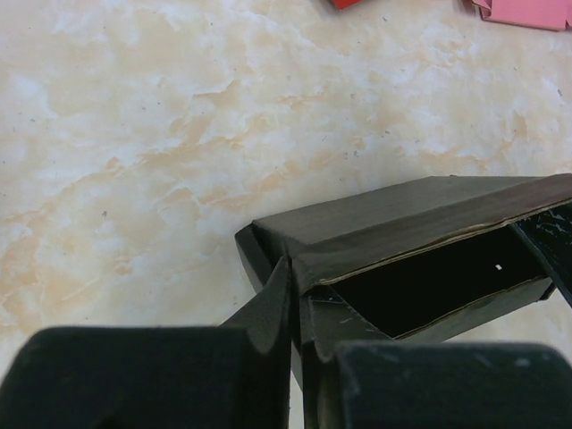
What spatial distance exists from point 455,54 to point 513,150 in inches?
3.19

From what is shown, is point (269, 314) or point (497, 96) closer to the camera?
point (269, 314)

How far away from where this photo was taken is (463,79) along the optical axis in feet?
0.888

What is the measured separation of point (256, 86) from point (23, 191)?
131mm

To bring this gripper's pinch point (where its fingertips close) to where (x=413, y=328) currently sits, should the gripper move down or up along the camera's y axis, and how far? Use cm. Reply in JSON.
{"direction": "down", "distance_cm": 2.1}

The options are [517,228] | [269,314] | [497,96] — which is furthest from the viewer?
[497,96]

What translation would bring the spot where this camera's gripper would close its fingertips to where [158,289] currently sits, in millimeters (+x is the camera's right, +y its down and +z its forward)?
(-67, 17, 41)

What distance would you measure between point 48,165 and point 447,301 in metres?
0.190

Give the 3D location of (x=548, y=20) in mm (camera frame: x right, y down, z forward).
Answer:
(210, -155, 298)

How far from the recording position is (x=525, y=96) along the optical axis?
0.284 m

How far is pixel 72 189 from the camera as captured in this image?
0.620 feet

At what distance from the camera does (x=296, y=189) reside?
22.0cm

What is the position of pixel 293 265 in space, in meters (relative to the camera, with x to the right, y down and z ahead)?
(0.003, 0.017, 0.128)

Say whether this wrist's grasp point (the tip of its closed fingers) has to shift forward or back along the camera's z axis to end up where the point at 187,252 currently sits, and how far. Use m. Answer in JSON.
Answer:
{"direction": "forward", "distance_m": 0.048}

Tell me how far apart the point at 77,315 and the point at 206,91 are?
131 mm

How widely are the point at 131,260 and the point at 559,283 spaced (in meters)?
0.192

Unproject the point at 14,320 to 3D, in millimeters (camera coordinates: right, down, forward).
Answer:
(-119, 47, 172)

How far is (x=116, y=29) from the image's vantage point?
0.211 m

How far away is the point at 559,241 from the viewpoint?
15.7cm

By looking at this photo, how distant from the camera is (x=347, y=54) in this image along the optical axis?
0.813ft

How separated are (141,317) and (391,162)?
0.549ft

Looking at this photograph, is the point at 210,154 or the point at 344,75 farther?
the point at 344,75

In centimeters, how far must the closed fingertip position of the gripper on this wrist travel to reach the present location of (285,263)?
1.3

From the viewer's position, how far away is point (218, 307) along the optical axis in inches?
7.70

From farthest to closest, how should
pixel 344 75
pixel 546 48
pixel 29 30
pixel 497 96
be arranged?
pixel 546 48 > pixel 497 96 > pixel 344 75 > pixel 29 30

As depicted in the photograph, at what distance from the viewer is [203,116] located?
214 mm

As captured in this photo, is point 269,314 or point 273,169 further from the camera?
point 273,169
